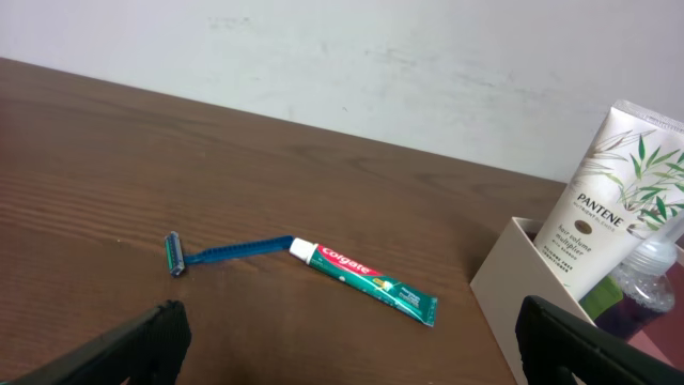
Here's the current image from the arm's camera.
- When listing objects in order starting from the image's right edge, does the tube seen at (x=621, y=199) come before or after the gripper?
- before
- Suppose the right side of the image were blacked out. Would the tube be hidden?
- yes
